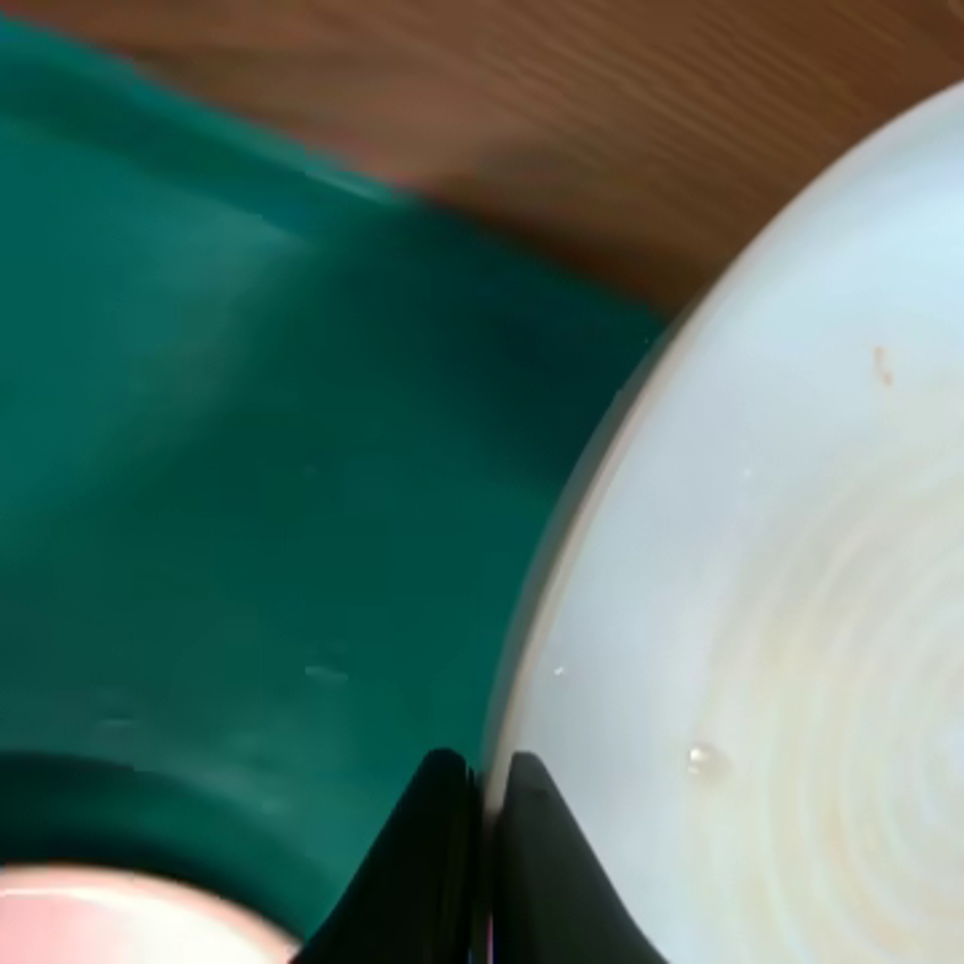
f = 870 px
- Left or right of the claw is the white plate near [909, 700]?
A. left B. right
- B
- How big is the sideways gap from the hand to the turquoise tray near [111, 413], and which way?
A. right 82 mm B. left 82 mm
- B
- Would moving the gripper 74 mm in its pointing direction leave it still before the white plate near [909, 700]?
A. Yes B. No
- B
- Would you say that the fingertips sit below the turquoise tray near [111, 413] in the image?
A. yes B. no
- A
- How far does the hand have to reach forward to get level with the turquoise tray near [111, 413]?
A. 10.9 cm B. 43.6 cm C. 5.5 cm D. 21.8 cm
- A
